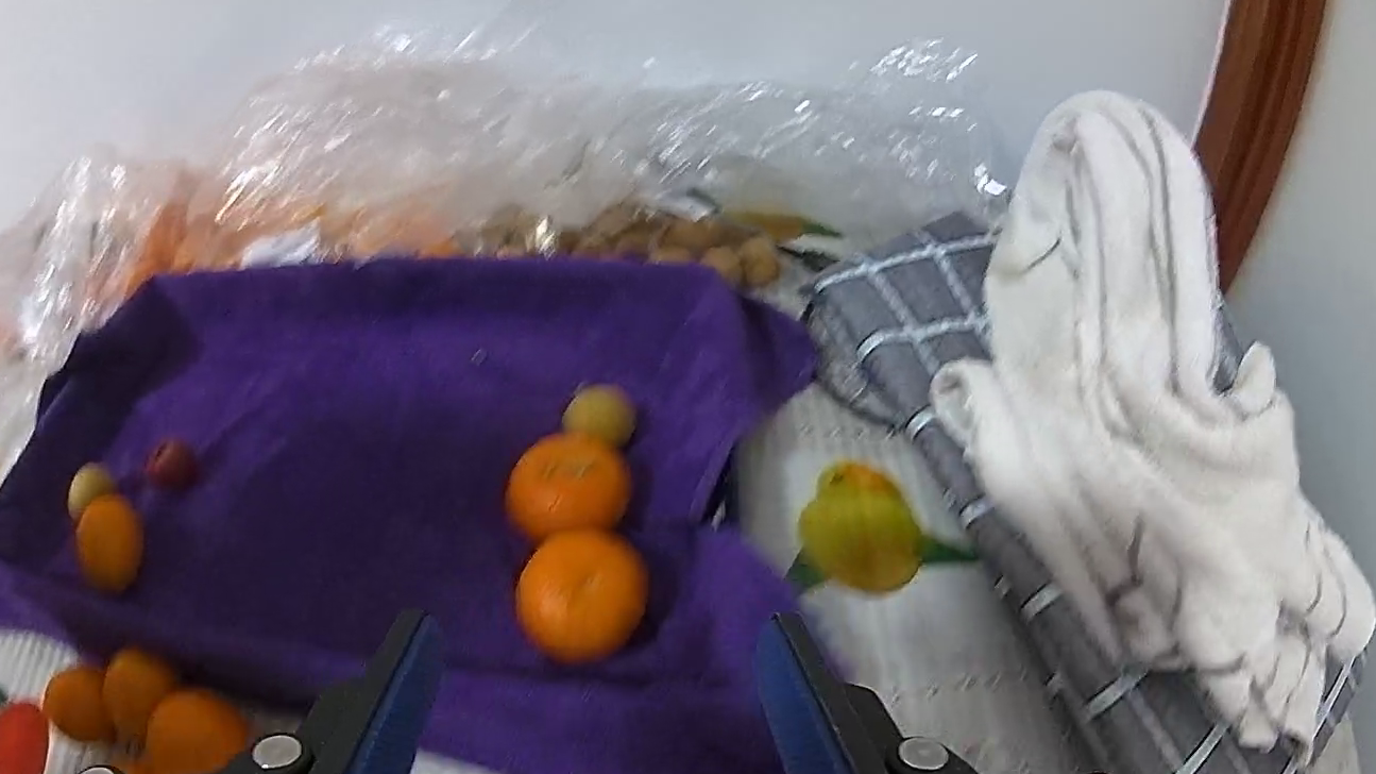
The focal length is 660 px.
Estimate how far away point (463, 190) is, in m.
0.310
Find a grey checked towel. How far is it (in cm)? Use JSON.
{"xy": [1087, 617], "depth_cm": 17.4}
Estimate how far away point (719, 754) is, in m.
0.161
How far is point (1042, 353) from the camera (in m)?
0.231
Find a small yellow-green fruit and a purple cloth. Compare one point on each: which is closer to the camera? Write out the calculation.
Small yellow-green fruit: at (600, 415), depth ≈ 24.5 cm
Purple cloth: at (375, 393), depth ≈ 28.8 cm
Comparison: 24.5 < 28.8
Answer: small yellow-green fruit
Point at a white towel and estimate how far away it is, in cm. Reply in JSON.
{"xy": [1140, 372], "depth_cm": 16.9}
